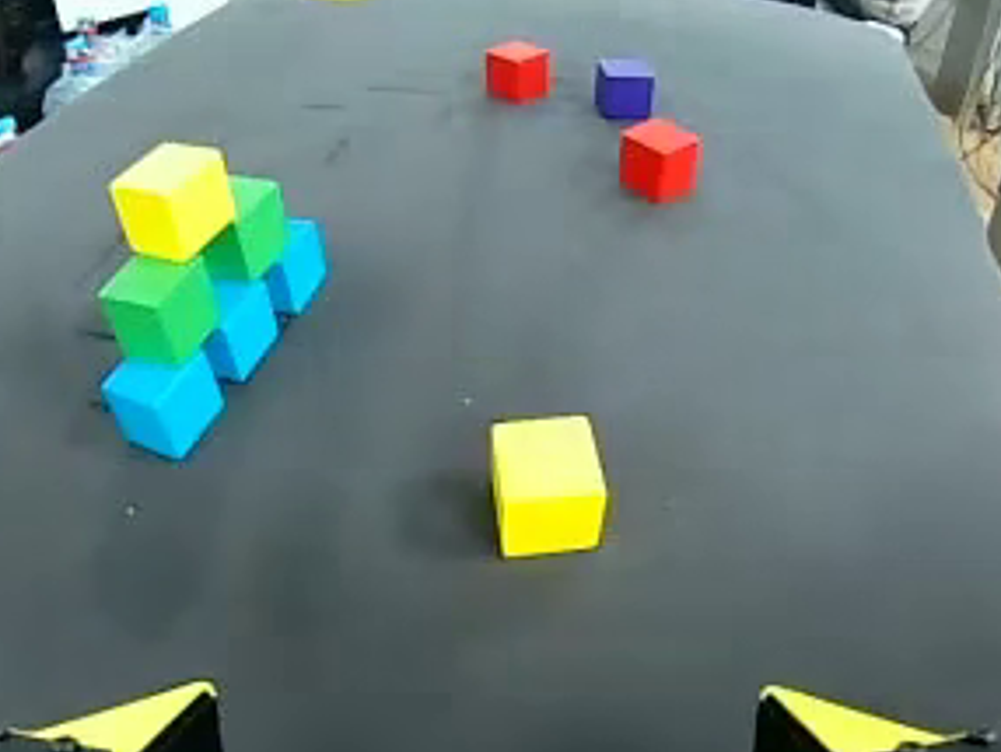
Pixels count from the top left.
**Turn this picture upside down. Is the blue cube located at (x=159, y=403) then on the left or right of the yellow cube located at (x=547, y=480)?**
Right

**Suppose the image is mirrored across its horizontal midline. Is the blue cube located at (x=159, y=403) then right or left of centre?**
Left

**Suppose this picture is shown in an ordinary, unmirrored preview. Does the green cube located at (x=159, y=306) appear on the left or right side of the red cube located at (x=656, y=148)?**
Left

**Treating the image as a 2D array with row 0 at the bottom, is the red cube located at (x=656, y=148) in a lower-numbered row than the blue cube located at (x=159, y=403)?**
No

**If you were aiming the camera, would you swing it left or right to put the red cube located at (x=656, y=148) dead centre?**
Right

